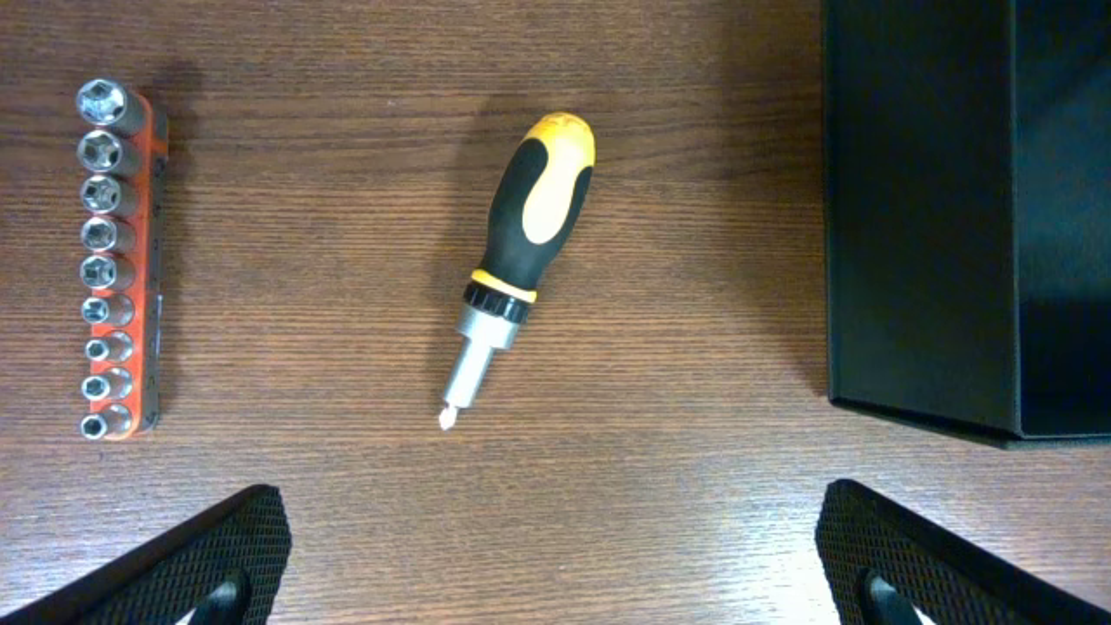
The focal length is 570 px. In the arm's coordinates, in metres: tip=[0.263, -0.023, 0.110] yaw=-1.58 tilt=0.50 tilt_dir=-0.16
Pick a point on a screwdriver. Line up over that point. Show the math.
Screwdriver: at (545, 179)
Going straight down, the gripper lands at: (527, 413)
Error right in the picture: about 0.003 m
Error up in the picture: about 0.082 m
Picture right, in the arm's axes = (cos(yaw), sin(yaw)) = (cos(-1.58), sin(-1.58)) = (-0.009, -1.000)
Picture up, in the arm's axes = (-sin(yaw), cos(yaw)) = (1.000, -0.009)
Move = error right * picture right + error up * picture up = 0.003 * (-0.009, -1.000) + 0.082 * (1.000, -0.009) = (0.082, -0.004) m
Goal = tip + move = (0.263, -0.023) + (0.082, -0.004) = (0.345, -0.027) m
Distance to move = sqrt(0.082^2 + (-0.004)^2) = 0.082 m
Already lined up (within 0.02 m)? 0.082 >= 0.02, so no
